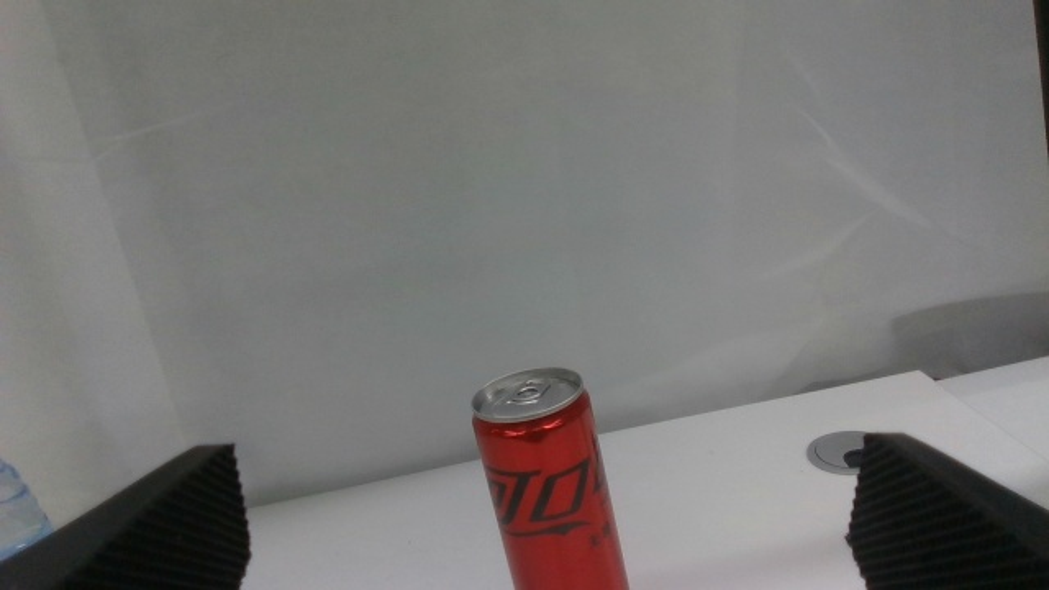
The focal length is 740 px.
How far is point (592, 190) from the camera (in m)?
0.566
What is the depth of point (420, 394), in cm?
60.3
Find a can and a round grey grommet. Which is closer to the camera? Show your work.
Can: at (533, 415), depth ≈ 29.9 cm
Round grey grommet: at (836, 449), depth ≈ 50.5 cm
Depths: 29.9 < 50.5
Closer: can
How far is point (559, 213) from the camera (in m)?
0.568
